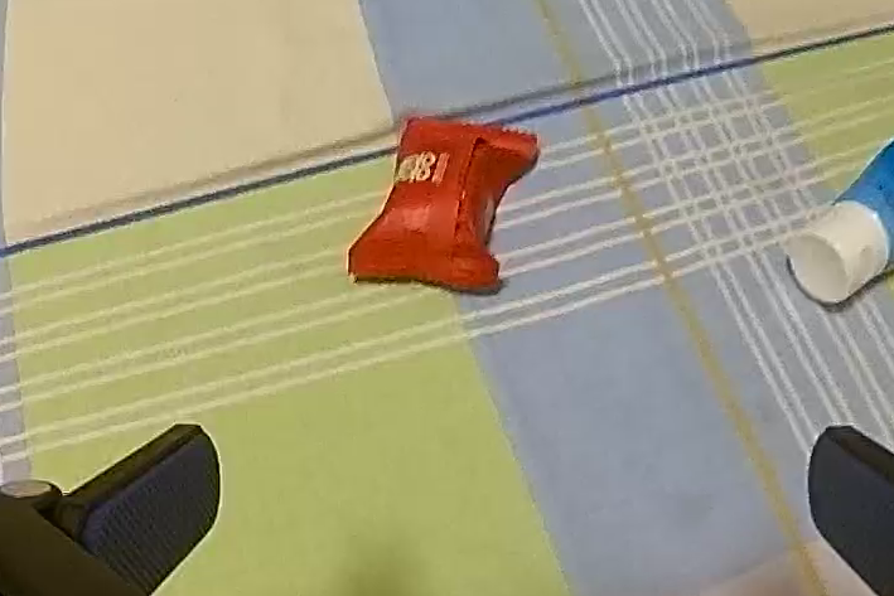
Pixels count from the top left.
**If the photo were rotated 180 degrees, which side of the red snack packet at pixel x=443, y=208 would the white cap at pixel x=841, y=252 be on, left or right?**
left

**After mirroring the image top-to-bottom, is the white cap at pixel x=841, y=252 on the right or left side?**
right

